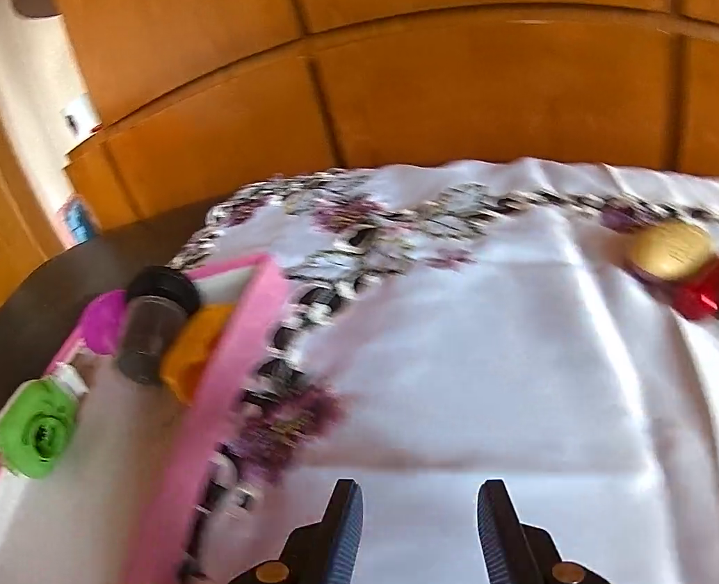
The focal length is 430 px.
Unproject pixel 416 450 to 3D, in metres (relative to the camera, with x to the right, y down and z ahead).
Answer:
(0.023, 0.064, 0.164)

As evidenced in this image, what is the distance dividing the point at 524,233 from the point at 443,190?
0.101 m

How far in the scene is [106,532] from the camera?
16.7 cm

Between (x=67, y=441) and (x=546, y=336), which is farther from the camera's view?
(x=67, y=441)

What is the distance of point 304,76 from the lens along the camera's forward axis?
45.2cm

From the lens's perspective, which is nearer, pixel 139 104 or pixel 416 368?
pixel 416 368

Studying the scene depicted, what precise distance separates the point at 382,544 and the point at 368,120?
44.0 cm

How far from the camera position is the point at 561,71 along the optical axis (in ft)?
1.178

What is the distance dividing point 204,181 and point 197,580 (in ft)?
1.807

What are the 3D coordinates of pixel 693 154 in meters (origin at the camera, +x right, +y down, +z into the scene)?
(0.349, -0.174, 0.346)

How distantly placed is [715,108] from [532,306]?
35.7 centimetres

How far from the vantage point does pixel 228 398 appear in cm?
20.5

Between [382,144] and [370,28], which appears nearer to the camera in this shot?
[370,28]

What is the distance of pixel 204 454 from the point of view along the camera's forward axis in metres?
0.178

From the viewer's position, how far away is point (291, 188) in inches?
18.15

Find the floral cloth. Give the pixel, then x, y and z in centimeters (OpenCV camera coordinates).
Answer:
(568, 379), at (9.4, 3.7, 17.3)

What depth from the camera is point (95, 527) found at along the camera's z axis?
0.171 metres

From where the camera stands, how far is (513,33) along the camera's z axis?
0.353 m
